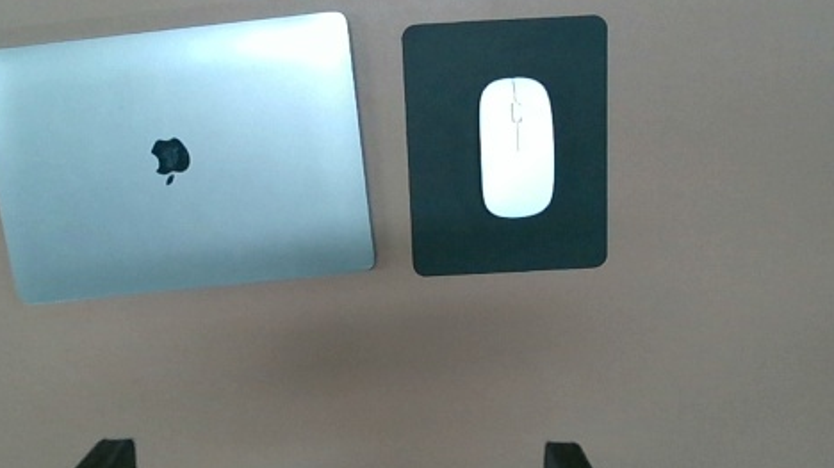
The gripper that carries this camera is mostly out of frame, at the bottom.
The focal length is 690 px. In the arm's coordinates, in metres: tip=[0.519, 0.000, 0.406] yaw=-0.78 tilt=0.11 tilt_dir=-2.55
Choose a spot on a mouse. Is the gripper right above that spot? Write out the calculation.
Mouse: pixel (515, 118)
Where the gripper would land: (383, 174)
Gap right in the image ≈ 0.108 m
Gap up in the image ≈ 0.043 m
Image right, in the arm's axes = (cos(yaw), sin(yaw)) = (cos(-0.78), sin(-0.78)) = (0.711, -0.703)
Image up, in the arm's axes = (-sin(yaw), cos(yaw)) = (0.703, 0.711)
Move = gap right × image right + gap up × image up = 0.108 × (0.711, -0.703) + 0.043 × (0.703, 0.711) = (0.107, -0.045) m
Target = tip + move = (0.519, 0.000) + (0.107, -0.045) = (0.626, -0.045) m
Length of the move = √(0.107² + (-0.045)²) = 0.116 m
Lined up (within 0.02 m)? 0.116 ≥ 0.02, so no
